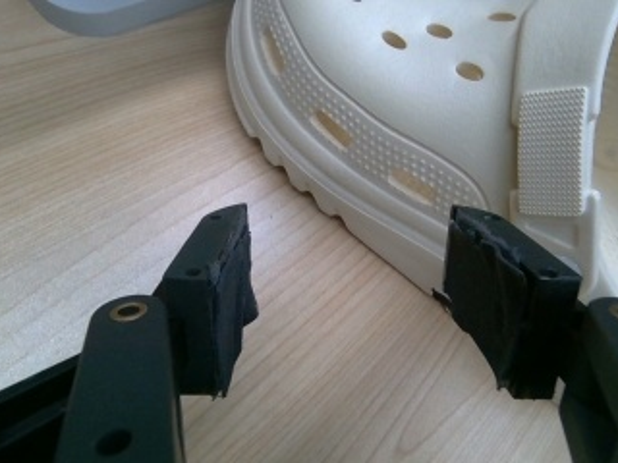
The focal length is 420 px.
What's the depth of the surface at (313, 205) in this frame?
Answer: It's roughly 0.181m from the lens.
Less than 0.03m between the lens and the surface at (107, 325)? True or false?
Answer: false
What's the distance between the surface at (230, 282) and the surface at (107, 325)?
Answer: Close to 0.025m.
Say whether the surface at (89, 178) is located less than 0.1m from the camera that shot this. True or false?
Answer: false
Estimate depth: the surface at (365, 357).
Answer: That's 0.162m.
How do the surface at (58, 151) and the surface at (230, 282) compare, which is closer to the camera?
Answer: Closer: the surface at (230, 282)
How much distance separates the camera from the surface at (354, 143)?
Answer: 0.153m or so.
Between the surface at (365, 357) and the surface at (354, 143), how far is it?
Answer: 0.082m
